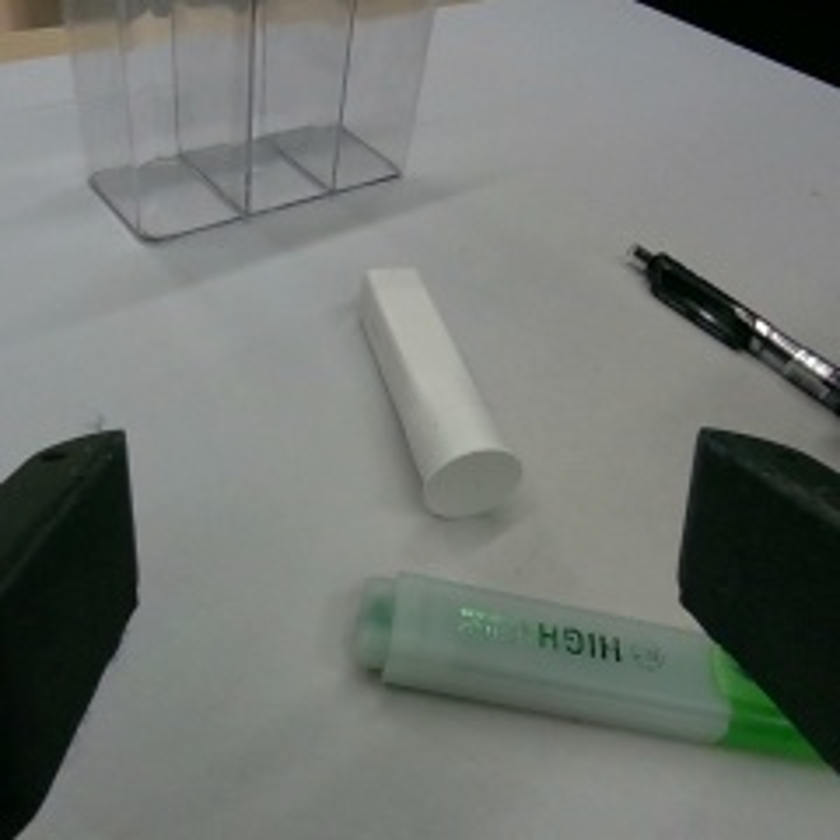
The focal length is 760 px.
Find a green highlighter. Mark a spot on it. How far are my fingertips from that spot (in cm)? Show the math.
Where the fingertips would meet: at (414, 471), depth ≈ 11.4 cm
Green highlighter: at (579, 666), depth ≈ 16.4 cm
Forward = object depth - fingertip depth = 16.4 - 11.4 = 5.0 cm
Right of the fingertips ≈ 4.0 cm
Down from the fingertips ≈ 4.6 cm
Straight-line distance = √(forward² + right² + down²) = √(5.0² + 4.0² + 4.6²) = 7.9 cm
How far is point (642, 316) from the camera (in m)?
0.285
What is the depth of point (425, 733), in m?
0.164
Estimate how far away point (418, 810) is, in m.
0.153
